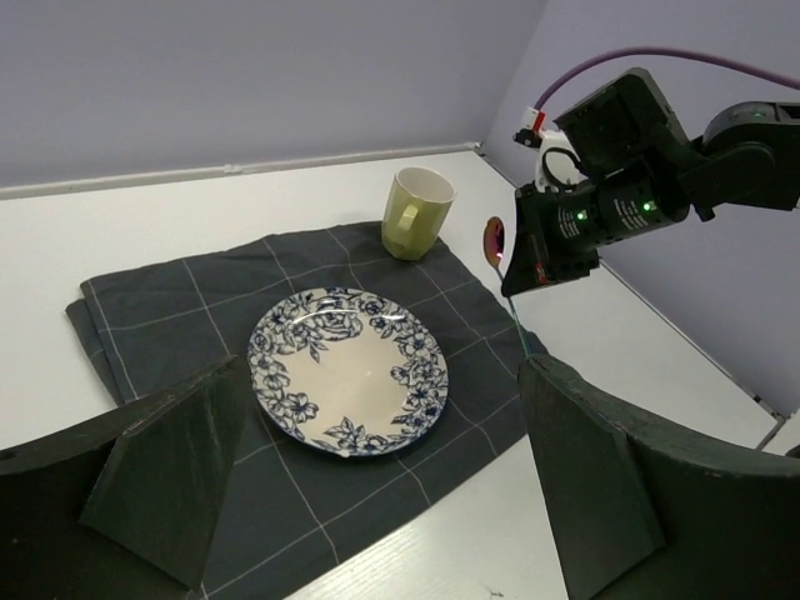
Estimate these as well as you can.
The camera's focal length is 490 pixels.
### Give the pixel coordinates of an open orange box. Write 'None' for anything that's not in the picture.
None

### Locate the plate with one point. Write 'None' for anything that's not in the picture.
348,371

